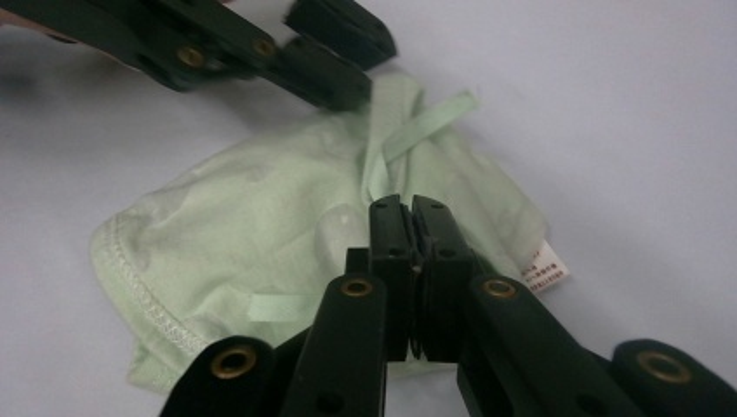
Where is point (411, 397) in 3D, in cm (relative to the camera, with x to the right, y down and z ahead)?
(1.4, 6.1, 12.0)

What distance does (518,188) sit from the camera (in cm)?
13.6

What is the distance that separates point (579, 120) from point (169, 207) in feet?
0.523

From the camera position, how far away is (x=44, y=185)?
170 mm

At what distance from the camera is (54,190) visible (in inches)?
6.61

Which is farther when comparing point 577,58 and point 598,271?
point 577,58

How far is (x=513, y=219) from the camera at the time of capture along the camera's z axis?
4.54 inches

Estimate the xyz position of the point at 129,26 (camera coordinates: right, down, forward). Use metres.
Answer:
(-0.073, -0.055, 0.114)

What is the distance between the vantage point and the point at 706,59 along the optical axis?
6.37 inches

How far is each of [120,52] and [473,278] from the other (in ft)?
0.417

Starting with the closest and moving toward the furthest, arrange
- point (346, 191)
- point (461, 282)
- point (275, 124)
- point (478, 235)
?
point (461, 282), point (478, 235), point (346, 191), point (275, 124)

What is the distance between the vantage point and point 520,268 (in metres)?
0.109

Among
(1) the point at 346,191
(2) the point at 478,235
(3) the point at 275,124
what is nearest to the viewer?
(2) the point at 478,235

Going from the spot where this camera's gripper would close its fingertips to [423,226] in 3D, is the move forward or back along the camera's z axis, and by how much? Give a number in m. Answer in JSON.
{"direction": "back", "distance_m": 0.025}

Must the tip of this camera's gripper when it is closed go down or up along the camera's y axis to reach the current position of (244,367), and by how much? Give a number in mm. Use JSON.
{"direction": "down", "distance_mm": 17}

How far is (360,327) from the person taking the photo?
0.199ft

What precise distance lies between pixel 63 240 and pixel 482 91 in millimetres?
188

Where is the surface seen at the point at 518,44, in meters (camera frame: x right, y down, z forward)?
(0.070, -0.076, 0.175)

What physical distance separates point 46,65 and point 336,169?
0.190 meters

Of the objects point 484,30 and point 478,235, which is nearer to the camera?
point 478,235

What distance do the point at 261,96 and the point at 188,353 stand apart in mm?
117

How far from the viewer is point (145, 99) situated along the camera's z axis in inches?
7.19

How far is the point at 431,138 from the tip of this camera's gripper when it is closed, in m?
0.035

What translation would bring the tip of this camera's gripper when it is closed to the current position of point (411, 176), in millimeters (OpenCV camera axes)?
(5, -16, 5)

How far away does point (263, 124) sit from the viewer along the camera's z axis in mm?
169

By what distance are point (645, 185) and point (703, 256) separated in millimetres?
30
